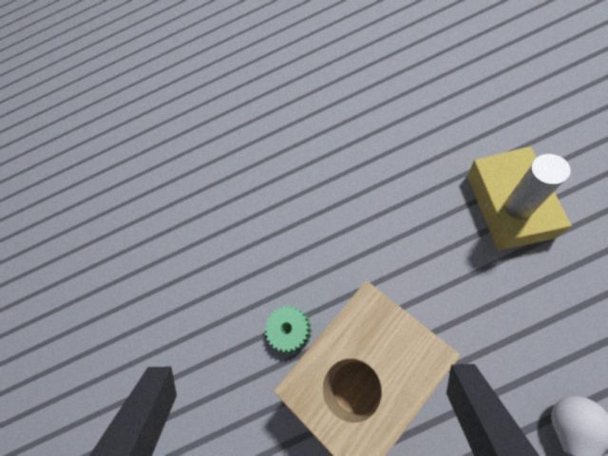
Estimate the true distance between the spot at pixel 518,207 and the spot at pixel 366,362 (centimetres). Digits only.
14

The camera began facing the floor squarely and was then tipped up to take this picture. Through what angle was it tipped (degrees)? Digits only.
25

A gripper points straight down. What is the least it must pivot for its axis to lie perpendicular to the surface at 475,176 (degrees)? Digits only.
89

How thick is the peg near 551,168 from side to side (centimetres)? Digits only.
2

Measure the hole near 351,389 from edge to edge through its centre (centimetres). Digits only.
3

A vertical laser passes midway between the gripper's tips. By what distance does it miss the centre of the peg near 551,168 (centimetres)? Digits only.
16

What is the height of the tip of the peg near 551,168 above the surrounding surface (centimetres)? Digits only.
5

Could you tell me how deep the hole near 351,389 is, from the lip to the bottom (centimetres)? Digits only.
5

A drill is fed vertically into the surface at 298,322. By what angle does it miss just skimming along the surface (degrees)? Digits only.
90

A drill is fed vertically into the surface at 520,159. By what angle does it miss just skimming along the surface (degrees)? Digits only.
90

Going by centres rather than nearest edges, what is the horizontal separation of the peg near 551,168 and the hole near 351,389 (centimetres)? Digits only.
16

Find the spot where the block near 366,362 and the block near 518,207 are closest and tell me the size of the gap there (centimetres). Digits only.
9

